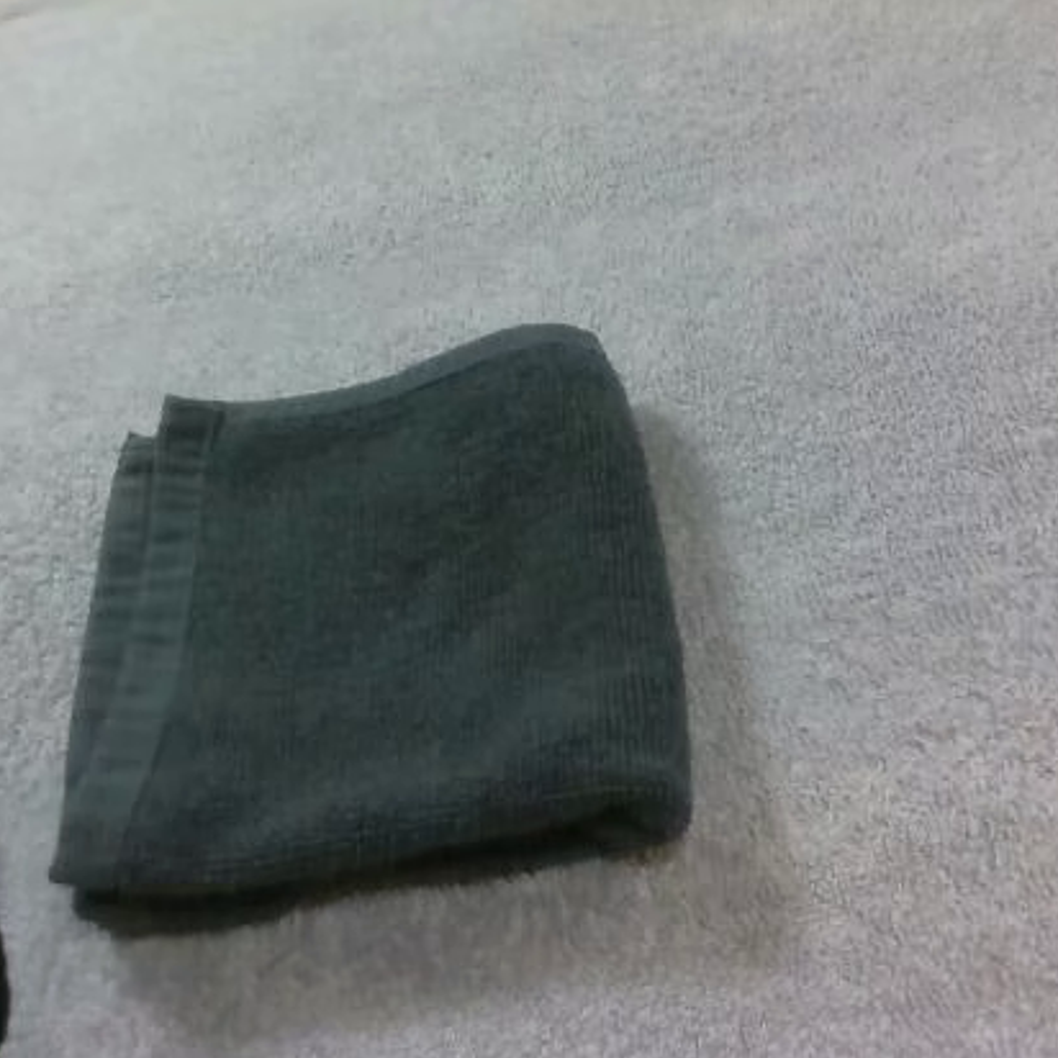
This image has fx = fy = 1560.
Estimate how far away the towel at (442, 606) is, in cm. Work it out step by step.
Physical size ~ 14.3 cm
Edge pixels: (82, 654), (665, 577)
Apparent size = sqrt((665 - 82)**2 + (654 - 577)**2) = 588 px
Distance from the camera = focal length * physical size / apparent size = 1560 * 14.3 / 588 = 37.9 cm
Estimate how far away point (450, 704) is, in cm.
33.6
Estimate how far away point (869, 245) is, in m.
0.455
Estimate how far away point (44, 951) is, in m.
0.347
